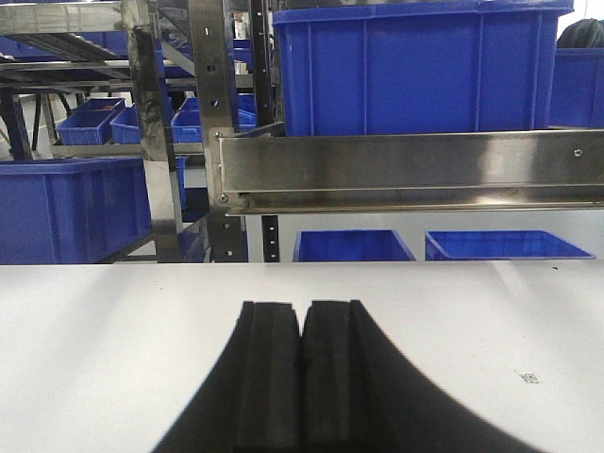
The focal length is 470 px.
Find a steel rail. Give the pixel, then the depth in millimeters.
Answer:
[407,169], 589 millimeters

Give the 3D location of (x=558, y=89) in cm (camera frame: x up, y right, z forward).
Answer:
(27.6, 58.1, 106.2)

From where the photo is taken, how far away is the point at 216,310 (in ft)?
1.74

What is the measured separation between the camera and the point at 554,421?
383mm

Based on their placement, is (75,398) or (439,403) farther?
(75,398)

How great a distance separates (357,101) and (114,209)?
0.52 m

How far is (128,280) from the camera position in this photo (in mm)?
598

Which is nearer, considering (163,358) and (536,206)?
(163,358)

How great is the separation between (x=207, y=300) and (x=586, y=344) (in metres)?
0.41

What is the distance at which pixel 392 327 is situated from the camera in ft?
1.63

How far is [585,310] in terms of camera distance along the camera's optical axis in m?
0.53

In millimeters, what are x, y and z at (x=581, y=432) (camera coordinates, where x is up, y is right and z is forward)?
(-176, 223, 372)

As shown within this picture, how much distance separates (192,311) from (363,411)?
475mm

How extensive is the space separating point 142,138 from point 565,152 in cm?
57.2

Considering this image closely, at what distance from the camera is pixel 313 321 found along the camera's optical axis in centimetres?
10.4

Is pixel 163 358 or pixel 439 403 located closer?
pixel 439 403

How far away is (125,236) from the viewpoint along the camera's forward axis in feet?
2.99

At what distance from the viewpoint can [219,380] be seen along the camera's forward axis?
0.273 ft
